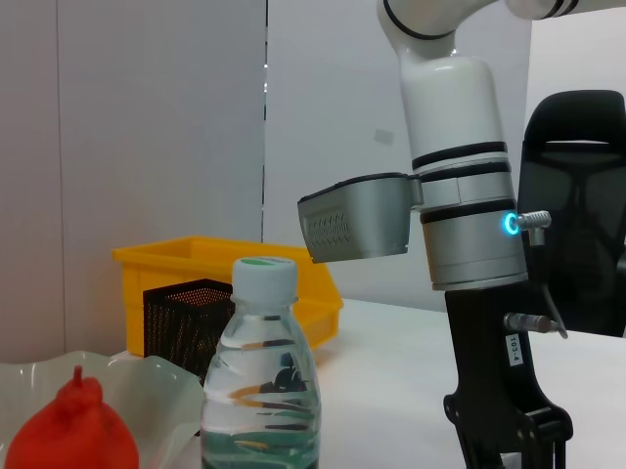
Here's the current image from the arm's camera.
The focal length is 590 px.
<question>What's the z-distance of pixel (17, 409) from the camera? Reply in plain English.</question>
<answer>The photo places pixel (17, 409) at a depth of 18.5 in.</answer>
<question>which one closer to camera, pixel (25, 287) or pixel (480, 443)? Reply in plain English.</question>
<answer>Of pixel (25, 287) and pixel (480, 443), the camera is closer to pixel (480, 443).</answer>
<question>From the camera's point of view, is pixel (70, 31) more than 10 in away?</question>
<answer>Yes</answer>
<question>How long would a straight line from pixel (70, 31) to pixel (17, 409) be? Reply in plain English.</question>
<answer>The 3D distance between pixel (70, 31) and pixel (17, 409) comes to 15.1 in.</answer>
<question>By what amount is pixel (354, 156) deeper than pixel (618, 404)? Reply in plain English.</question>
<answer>Compared with pixel (618, 404), pixel (354, 156) is farther from the lens by 14.5 in.</answer>
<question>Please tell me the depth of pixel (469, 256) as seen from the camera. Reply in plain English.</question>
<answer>In camera coordinates, pixel (469, 256) has a depth of 14.0 in.</answer>
